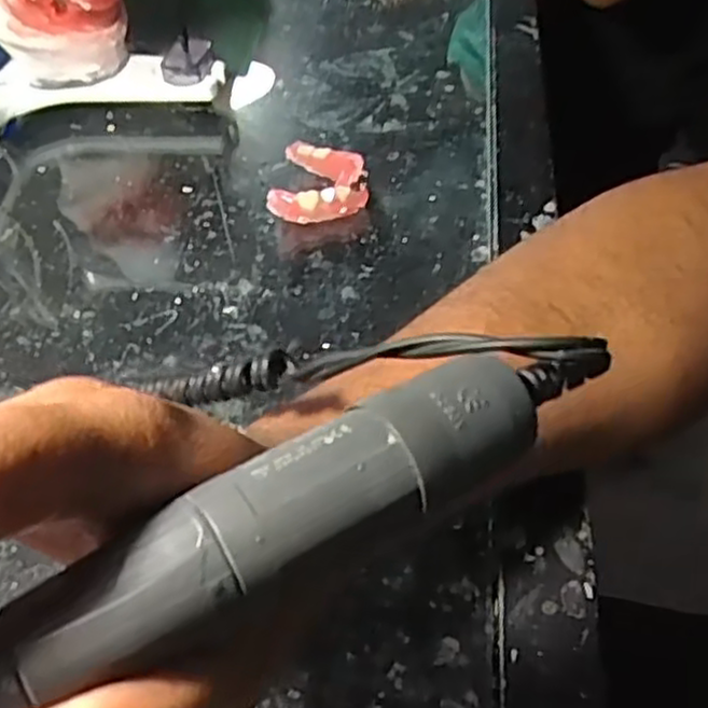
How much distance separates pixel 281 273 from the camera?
1.278ft

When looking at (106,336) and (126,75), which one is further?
(126,75)

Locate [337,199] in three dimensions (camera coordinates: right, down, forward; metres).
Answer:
(-0.008, -0.080, 0.408)

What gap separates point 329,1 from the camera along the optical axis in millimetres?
597

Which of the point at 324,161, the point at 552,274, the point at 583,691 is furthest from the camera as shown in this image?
the point at 324,161

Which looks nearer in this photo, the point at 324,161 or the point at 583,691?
the point at 583,691

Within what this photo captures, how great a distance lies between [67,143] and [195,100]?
9.1cm

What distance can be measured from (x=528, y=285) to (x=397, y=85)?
275 mm

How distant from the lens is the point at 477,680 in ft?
0.824

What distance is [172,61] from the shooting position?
473mm

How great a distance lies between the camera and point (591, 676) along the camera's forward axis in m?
0.249

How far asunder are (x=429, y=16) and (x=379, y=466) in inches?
19.31

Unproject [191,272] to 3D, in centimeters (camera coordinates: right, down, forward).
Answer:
(-8.2, -4.1, 39.6)

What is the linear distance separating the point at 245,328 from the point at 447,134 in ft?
0.600

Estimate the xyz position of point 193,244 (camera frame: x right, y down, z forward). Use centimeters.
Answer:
(-8.4, -5.8, 41.0)

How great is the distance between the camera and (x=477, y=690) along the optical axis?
0.249 meters

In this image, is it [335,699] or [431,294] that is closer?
[335,699]

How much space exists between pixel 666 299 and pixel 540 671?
5.21 inches

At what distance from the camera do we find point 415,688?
24.8 cm

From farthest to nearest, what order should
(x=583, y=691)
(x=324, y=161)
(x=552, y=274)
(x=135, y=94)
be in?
(x=135, y=94) → (x=324, y=161) → (x=552, y=274) → (x=583, y=691)

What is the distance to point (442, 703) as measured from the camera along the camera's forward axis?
0.246 metres

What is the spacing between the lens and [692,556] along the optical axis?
3.675 feet

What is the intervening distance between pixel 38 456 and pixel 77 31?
16.48 inches
